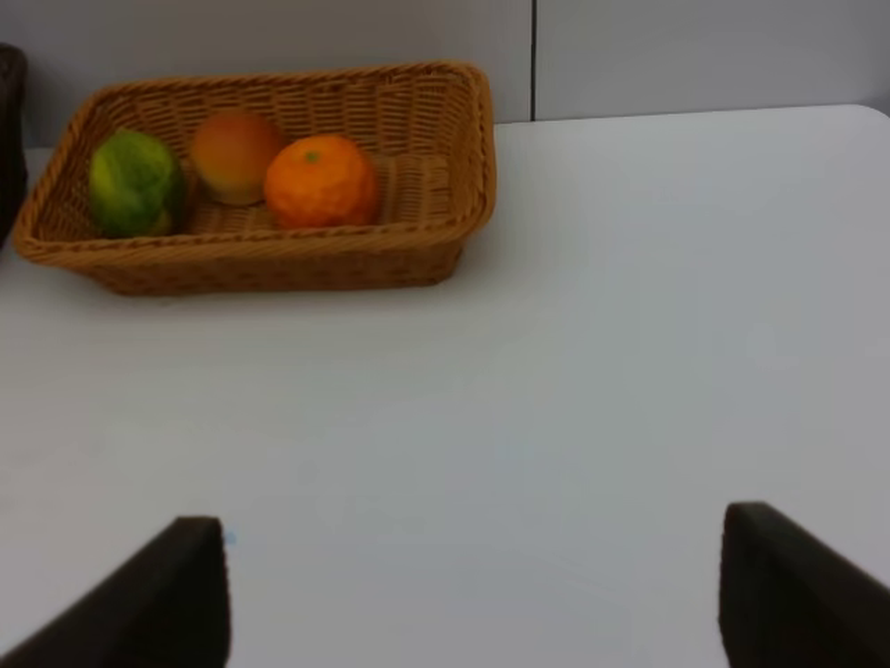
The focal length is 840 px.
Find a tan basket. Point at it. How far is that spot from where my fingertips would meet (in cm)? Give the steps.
Where the fingertips would meet: at (475, 555), depth ≈ 12.0 cm
Tan basket: at (459, 210), depth ≈ 54.0 cm
Forward = object depth - fingertip depth = 54.0 - 12.0 = 42.0 cm
Right of the fingertips ≈ 0.6 cm
Down from the fingertips ≈ -11.4 cm
Distance = sqrt(forward^2 + right^2 + down^2) = sqrt(42.0^2 + 0.6^2 + (-11.4)^2) = 43.5 cm
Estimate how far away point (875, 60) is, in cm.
63.4
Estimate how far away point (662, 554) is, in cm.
40.6
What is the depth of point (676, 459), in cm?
44.3
